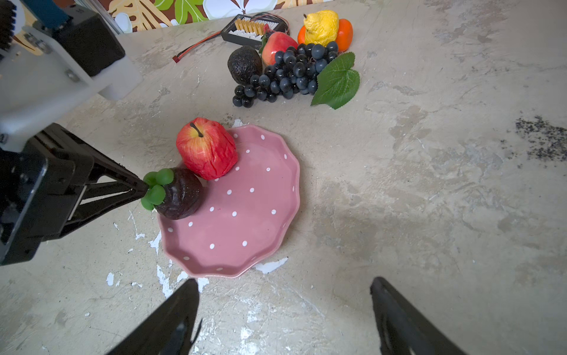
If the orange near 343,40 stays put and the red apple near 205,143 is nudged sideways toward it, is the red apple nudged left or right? right
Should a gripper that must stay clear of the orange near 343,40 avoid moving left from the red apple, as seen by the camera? no
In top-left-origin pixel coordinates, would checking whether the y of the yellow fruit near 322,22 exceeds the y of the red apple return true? no
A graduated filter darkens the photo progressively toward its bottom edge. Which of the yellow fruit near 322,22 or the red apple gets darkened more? the red apple
